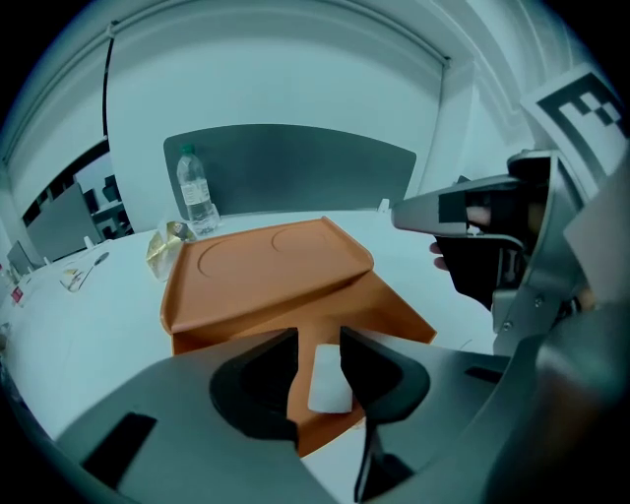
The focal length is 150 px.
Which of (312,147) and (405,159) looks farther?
(405,159)

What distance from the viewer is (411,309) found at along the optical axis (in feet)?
0.523

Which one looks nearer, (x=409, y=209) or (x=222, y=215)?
(x=409, y=209)

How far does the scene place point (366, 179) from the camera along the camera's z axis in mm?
477

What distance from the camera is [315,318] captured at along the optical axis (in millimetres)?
195

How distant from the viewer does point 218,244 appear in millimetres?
203

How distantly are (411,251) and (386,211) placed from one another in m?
0.267

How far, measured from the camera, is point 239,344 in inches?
2.65

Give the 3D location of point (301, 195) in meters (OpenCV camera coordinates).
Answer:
(-0.047, -0.188, 0.456)

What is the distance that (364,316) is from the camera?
0.201 m

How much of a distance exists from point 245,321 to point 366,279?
0.169 meters

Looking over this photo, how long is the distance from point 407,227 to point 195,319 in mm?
214

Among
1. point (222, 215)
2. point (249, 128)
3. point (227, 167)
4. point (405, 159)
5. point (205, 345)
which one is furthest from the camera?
point (405, 159)

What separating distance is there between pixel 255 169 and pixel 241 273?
33.0 cm

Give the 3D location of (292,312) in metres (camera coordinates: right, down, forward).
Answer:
(-0.033, 0.081, 0.198)

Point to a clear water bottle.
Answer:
(195, 192)

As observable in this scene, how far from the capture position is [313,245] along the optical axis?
22.3cm

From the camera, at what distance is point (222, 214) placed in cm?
40.9
